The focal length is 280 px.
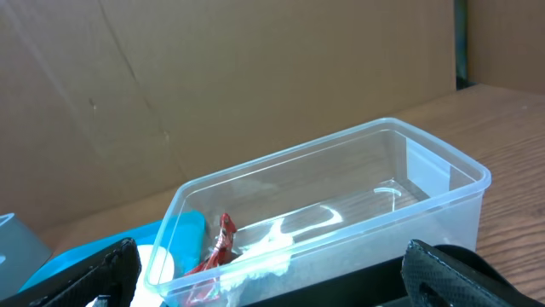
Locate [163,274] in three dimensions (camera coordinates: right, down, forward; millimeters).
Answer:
(-102, 116, 263)

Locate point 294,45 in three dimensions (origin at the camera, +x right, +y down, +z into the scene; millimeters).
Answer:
(49, -218, 563)

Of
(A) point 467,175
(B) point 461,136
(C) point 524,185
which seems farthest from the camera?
(B) point 461,136

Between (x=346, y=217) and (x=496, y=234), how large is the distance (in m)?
0.163

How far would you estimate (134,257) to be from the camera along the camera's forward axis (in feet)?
0.305

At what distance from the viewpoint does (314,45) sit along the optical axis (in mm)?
569

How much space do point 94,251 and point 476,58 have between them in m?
0.883

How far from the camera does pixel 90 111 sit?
553mm

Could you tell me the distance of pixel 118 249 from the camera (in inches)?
3.28

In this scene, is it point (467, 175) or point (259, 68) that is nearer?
point (467, 175)

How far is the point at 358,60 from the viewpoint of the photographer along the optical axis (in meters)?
0.595

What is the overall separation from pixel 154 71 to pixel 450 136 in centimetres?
56.5

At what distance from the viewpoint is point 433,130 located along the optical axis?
1.711ft

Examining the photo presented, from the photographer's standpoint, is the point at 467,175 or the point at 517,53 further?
the point at 517,53

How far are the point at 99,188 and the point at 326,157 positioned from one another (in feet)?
1.708

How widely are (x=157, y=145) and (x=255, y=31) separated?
31.6 centimetres

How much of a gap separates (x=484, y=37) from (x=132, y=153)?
2.640 feet

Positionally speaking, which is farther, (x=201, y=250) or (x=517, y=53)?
(x=517, y=53)

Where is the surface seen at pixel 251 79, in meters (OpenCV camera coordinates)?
(-0.038, -0.151, 0.577)

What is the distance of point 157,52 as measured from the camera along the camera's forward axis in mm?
530

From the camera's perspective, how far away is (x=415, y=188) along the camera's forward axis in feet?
1.179

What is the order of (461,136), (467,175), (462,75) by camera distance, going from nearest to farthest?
1. (467,175)
2. (461,136)
3. (462,75)

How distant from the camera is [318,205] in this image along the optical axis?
1.387 ft
